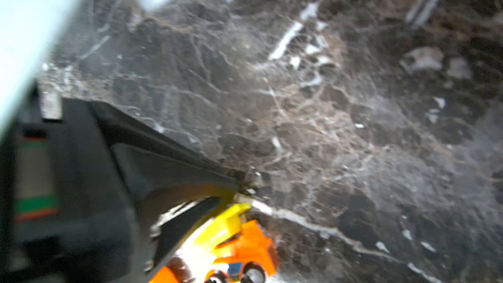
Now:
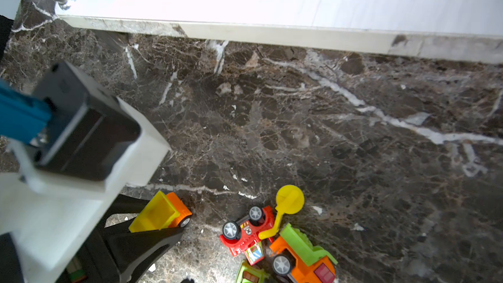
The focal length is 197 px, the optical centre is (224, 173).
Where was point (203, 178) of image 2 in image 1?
[336, 214]
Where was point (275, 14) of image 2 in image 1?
out of view
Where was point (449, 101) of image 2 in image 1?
out of view
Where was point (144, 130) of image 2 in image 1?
moved
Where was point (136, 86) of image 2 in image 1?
[227, 16]
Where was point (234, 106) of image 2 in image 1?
[440, 101]
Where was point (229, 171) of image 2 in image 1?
[397, 220]
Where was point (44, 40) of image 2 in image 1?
out of view
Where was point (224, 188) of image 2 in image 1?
[379, 246]
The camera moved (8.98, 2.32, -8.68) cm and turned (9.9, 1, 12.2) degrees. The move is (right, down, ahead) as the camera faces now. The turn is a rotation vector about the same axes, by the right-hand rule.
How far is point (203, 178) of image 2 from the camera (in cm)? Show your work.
Match in image 1: (336, 214)
Lens distortion: small
Corrected for the turn = (336, 214) rotated by (-9.9, -1, -12.2) degrees = (346, 225)
Disparity in x = 346 - 203 = 143 px
Pixels from centre = 346 - 224 = 122 px
Depth = (focal length * move right - pixels from centre * move ahead) / disparity = (197 * 8.98 - 122 * (-8.68)) / 143 = (1769.06 - (-1058.96)) / 143 = 2828.02 / 143 = 19.8 cm
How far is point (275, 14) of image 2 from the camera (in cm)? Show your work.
Match in image 1: out of view, so can't triangulate
Depth: about 11.8 cm
